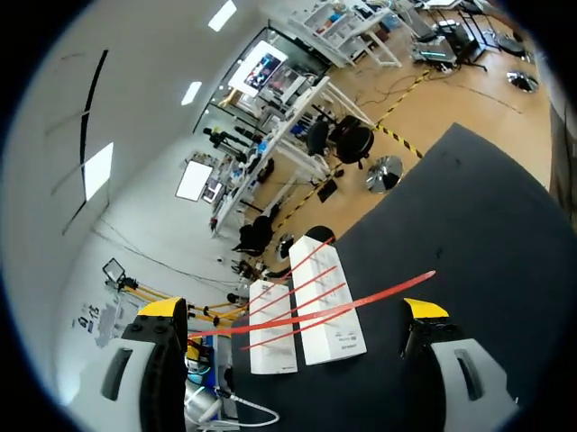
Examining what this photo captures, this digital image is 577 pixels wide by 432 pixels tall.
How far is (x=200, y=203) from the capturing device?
138.57 inches

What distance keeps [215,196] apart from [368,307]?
98.79 inches

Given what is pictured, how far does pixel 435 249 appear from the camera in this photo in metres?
0.27

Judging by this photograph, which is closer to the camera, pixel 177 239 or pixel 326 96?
pixel 177 239

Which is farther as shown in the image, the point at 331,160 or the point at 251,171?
the point at 331,160

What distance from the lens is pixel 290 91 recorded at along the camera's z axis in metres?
1.65

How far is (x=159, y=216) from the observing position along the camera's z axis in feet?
8.77

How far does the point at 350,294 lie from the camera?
1.272 feet

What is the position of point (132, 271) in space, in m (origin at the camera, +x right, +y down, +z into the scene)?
(-2.152, 0.686, 1.807)

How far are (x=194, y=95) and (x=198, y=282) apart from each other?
447.1cm

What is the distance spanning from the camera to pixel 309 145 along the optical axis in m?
1.25

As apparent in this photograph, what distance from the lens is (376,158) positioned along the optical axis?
61.37 inches

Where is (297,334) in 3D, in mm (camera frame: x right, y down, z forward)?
(11, 319, 464)

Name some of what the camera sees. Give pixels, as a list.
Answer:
- loose tape strand (343, 310)

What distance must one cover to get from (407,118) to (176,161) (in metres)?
4.61

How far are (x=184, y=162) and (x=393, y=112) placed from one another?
14.641 ft

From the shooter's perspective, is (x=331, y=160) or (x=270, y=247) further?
(x=270, y=247)

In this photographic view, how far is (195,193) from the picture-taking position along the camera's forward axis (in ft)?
7.84
